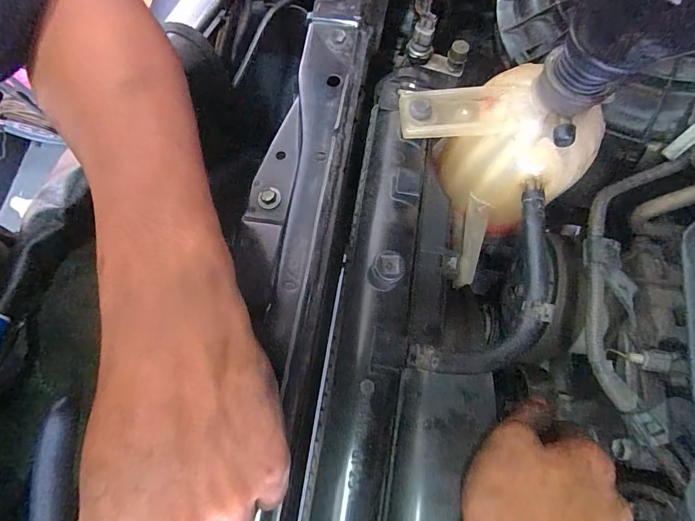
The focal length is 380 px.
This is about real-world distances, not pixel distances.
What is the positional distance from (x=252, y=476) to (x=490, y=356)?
152 mm

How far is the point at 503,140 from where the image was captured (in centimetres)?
26.2

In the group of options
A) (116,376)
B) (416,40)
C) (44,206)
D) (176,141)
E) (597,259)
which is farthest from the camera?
(416,40)

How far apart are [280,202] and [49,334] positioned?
0.552 feet

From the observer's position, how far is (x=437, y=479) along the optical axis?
0.790ft

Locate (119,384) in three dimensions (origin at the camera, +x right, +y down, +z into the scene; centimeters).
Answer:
(-8.8, 4.8, 14.7)

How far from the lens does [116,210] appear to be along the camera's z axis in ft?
0.574

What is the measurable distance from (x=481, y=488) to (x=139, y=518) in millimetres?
170

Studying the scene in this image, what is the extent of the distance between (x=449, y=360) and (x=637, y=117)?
0.897ft

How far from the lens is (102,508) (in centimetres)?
13.7

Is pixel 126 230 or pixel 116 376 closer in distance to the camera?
pixel 116 376

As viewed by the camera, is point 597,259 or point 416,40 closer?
point 597,259

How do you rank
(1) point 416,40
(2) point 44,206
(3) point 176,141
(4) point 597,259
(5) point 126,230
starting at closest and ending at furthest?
(5) point 126,230 < (3) point 176,141 < (2) point 44,206 < (4) point 597,259 < (1) point 416,40

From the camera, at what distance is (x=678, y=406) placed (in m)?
0.251

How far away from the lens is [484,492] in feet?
0.684

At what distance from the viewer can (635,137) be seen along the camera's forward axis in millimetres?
324

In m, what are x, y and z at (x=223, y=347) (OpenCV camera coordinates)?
(-0.052, 0.036, 0.159)

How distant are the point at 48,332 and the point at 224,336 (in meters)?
0.159

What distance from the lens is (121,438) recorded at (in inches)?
5.58

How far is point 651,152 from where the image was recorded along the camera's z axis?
319 millimetres

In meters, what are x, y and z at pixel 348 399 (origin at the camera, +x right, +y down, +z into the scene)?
(0.001, 0.095, 0.261)

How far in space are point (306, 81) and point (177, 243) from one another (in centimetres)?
16.2

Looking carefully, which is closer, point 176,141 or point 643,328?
point 176,141
